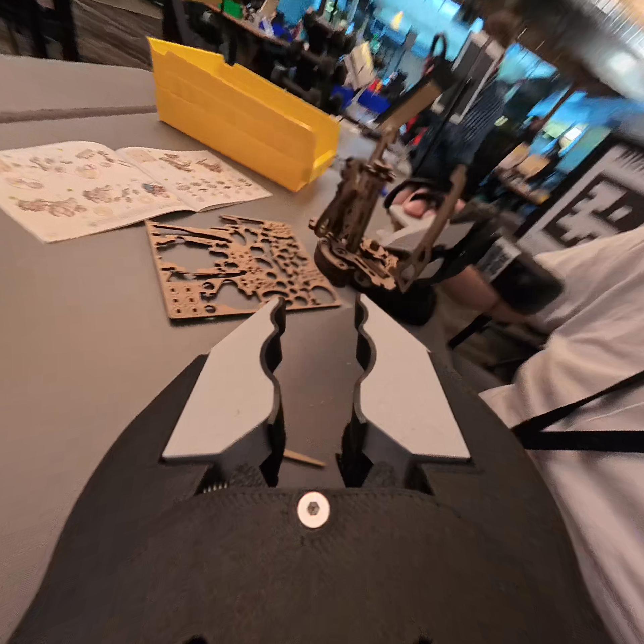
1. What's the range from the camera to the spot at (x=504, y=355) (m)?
1.958 m or so.
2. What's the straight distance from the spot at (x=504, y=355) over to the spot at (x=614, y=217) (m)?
Best guess: 1.617 m.
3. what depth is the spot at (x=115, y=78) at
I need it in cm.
51.7 cm from the camera.
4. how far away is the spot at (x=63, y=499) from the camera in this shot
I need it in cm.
I'd estimate 12.9 cm.
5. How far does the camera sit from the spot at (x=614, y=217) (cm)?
The spot at (x=614, y=217) sits about 57.4 cm away.
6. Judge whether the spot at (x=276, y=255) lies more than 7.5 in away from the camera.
Yes
